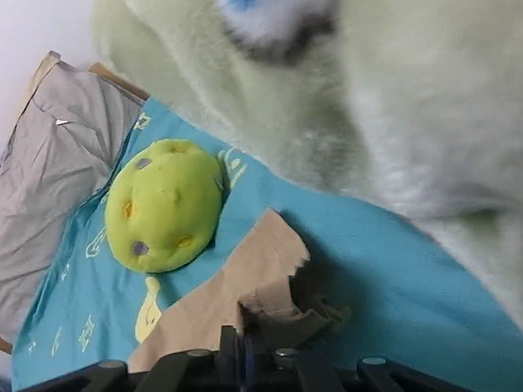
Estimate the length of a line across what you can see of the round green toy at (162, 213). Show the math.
Actual size ≈ 14.0 cm
Opposite edges: (156, 273), (171, 138)
Apparent size = √((171 − 156)² + (273 − 138)²) = 136 px
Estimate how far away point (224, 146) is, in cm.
43.7
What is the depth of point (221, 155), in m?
0.433
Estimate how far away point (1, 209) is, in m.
0.856
